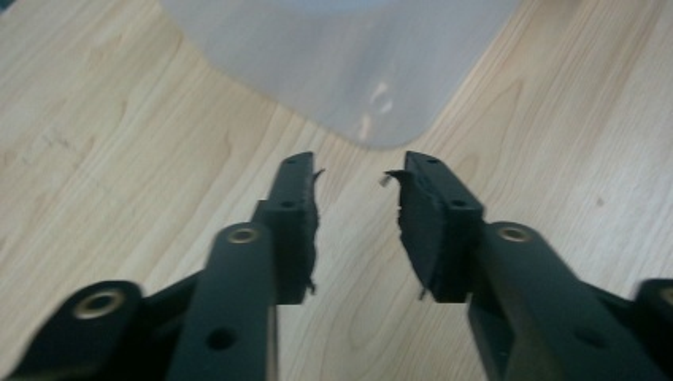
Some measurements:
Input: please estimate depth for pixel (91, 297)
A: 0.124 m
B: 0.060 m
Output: B: 0.060 m
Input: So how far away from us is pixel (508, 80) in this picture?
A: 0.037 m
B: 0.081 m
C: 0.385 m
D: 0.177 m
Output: D: 0.177 m
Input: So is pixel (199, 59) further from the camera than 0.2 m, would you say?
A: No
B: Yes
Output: B: Yes
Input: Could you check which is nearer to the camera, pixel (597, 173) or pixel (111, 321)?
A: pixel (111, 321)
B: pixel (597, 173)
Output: A: pixel (111, 321)
